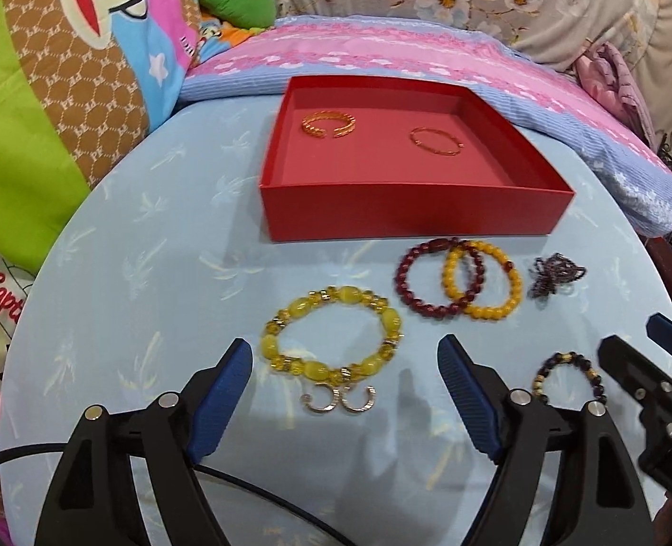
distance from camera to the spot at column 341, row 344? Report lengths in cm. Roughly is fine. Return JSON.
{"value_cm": 16}
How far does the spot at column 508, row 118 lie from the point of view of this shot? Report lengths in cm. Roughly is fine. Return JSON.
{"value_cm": 34}
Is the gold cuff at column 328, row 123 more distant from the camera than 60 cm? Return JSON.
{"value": false}
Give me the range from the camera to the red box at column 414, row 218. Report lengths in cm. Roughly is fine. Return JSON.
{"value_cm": 19}
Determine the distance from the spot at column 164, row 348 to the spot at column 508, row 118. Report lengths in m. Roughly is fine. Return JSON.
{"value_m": 0.50}
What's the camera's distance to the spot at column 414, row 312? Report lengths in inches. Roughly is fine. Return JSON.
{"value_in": 7}
